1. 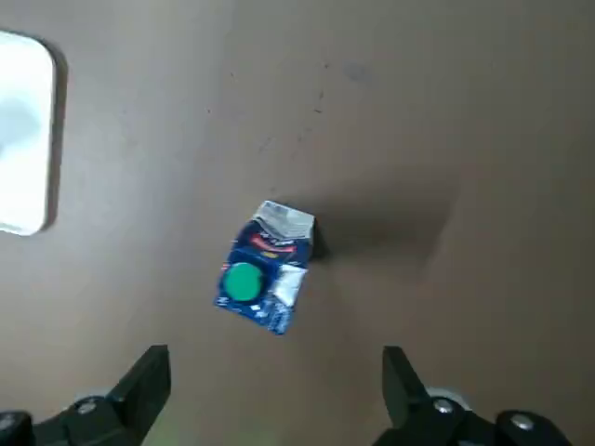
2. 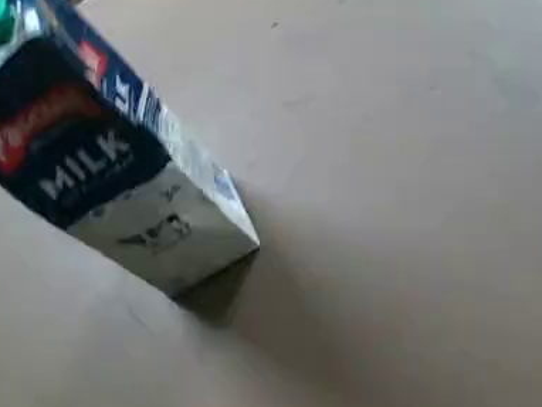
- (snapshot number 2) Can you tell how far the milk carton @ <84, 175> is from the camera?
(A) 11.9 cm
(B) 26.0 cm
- B
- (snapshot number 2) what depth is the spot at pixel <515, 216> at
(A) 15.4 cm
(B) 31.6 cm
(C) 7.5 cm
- B
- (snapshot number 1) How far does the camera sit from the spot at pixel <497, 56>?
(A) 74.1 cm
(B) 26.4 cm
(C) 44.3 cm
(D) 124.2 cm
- C
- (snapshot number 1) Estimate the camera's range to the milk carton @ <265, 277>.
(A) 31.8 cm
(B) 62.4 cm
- A
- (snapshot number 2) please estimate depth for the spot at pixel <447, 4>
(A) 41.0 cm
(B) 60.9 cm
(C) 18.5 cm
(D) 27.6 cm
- A
